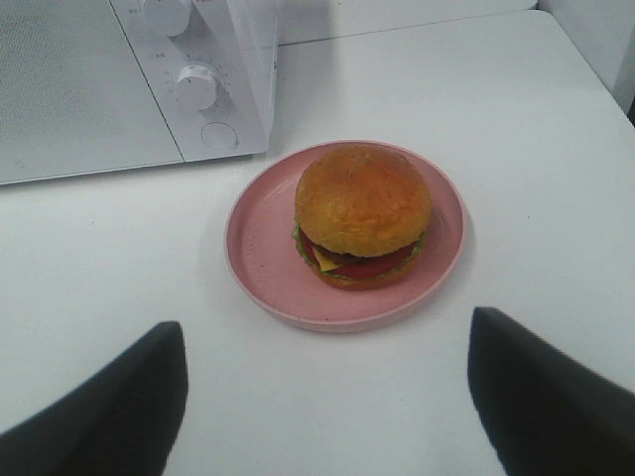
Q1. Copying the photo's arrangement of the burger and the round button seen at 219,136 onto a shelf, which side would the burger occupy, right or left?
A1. right

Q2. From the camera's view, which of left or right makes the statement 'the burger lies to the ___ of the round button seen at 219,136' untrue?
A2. left

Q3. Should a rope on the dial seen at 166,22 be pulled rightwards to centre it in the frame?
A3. yes

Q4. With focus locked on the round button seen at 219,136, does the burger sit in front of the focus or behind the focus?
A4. in front of the focus

